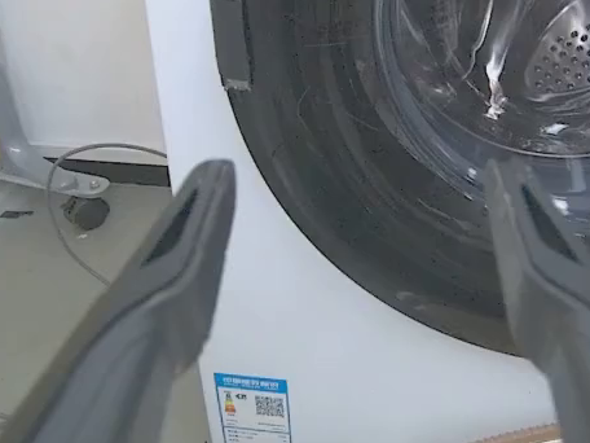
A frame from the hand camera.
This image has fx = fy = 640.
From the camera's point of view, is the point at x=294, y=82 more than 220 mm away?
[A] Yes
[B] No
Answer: [A] Yes
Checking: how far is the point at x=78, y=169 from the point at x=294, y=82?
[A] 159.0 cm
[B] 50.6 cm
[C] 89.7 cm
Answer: [C] 89.7 cm
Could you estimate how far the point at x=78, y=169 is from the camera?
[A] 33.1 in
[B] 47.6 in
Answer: [B] 47.6 in
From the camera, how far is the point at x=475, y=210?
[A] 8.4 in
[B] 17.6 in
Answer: [B] 17.6 in
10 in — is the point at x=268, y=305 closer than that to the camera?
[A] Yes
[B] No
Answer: [B] No
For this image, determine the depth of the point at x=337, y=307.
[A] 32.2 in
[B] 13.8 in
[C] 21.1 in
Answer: [C] 21.1 in
